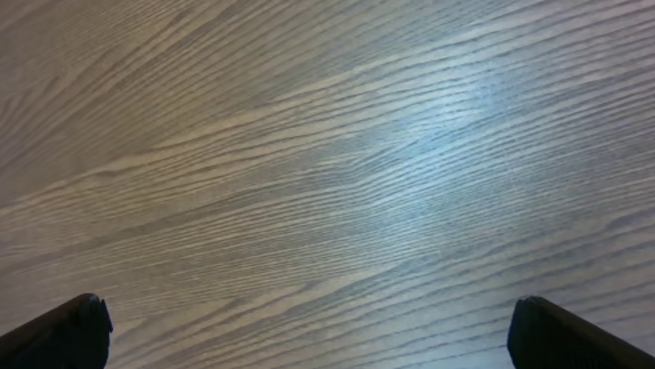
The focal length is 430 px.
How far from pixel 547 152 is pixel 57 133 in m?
0.489

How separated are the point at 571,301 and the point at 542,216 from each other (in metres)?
0.061

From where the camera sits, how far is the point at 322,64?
368mm

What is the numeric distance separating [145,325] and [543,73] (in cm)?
42.0

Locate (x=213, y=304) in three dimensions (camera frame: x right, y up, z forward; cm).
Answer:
(-10.6, -11.1, 40.4)

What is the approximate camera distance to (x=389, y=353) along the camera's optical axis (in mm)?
352

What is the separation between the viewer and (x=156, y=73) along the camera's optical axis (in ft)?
1.397

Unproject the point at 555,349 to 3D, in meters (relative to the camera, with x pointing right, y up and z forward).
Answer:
(0.042, -0.030, 0.082)

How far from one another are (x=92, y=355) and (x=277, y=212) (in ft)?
0.966

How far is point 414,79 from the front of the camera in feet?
1.124

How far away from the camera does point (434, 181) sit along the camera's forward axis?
13.34 inches

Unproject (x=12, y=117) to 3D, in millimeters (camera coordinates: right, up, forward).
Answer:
(-378, 80, 495)

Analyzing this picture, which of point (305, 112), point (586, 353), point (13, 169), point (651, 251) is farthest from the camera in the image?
point (13, 169)

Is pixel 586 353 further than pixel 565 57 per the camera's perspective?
No

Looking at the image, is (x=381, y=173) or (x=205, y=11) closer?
(x=381, y=173)

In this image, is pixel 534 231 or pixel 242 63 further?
pixel 242 63

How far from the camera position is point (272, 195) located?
1.260 ft

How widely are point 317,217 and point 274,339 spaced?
11.5 cm

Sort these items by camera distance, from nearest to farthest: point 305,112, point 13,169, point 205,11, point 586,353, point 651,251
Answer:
point 586,353 < point 651,251 < point 305,112 < point 205,11 < point 13,169

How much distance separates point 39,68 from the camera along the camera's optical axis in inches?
18.93

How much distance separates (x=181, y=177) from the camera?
416 millimetres

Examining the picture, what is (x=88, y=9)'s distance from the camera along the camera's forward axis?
456 millimetres

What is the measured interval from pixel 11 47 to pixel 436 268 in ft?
1.786
